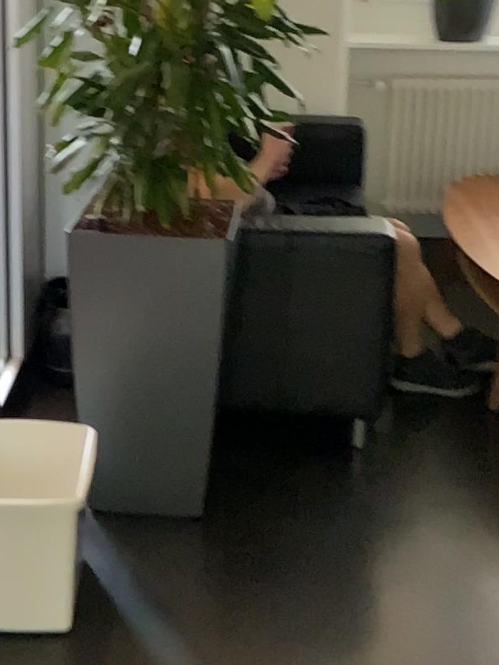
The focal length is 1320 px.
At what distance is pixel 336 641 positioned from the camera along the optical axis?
9.53ft

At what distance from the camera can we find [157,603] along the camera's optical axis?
9.82 feet

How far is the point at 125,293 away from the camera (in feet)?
10.3

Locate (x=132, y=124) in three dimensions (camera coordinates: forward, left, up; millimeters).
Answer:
(3034, 272, 480)

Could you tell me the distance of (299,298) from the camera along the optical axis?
11.8 ft

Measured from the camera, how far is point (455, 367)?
4326mm

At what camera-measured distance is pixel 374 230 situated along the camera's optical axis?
3.61m

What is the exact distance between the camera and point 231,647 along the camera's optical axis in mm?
2855

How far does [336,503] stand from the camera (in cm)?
351

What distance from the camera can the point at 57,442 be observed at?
3.03 meters

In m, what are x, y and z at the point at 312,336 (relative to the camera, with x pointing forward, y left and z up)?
(3.64, -0.17, -0.01)
